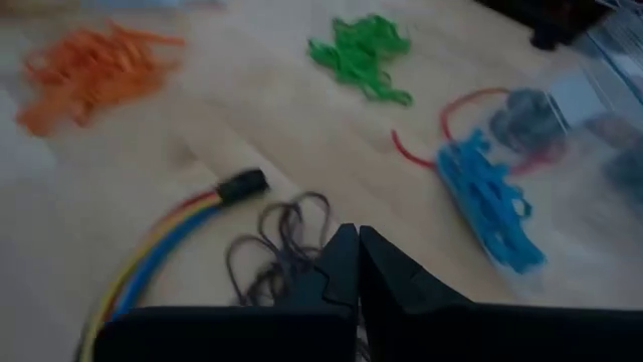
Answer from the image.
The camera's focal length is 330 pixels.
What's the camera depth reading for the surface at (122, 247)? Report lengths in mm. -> 232 mm
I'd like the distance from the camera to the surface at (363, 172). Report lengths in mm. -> 296 mm
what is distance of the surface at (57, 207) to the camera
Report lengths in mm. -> 244 mm
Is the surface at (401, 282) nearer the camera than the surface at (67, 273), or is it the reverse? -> the surface at (401, 282)
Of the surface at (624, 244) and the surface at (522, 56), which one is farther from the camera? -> the surface at (522, 56)
